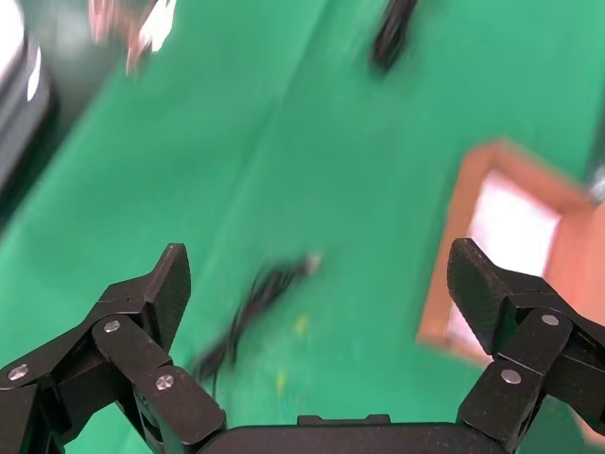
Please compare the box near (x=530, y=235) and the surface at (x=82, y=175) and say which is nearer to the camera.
surface at (x=82, y=175)
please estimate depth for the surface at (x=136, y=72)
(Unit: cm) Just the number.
38.7
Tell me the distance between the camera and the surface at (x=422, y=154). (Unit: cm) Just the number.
49.5
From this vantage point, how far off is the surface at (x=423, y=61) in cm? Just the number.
50.8
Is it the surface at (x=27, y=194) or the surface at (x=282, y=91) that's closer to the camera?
surface at (x=27, y=194)
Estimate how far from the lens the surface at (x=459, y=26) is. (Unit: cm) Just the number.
53.5
